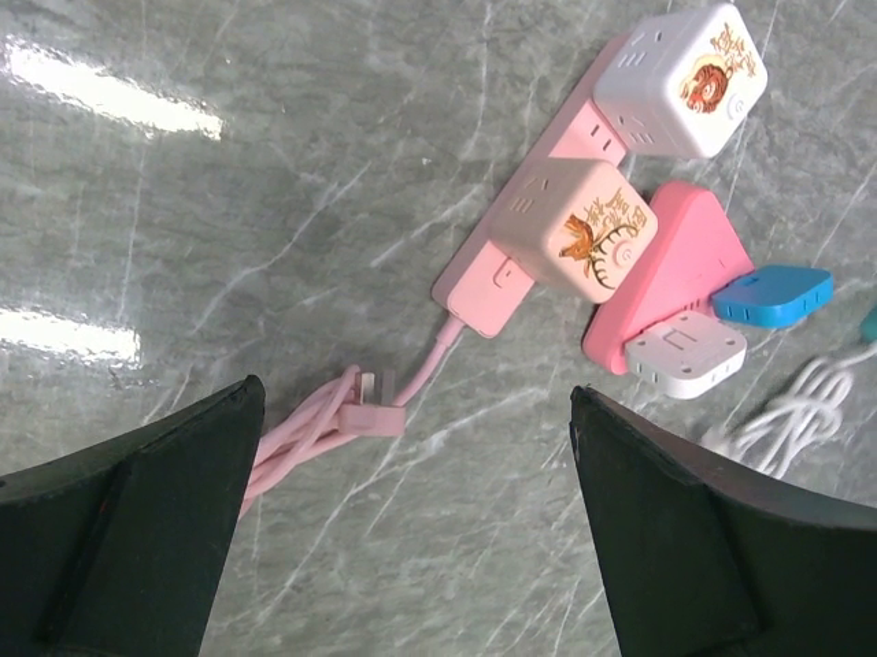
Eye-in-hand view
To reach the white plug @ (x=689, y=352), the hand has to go right.
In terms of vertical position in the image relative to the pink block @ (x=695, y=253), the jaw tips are further down.
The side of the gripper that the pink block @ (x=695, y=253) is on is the right.
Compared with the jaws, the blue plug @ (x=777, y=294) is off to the right.
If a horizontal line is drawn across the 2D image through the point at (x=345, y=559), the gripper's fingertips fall above it.
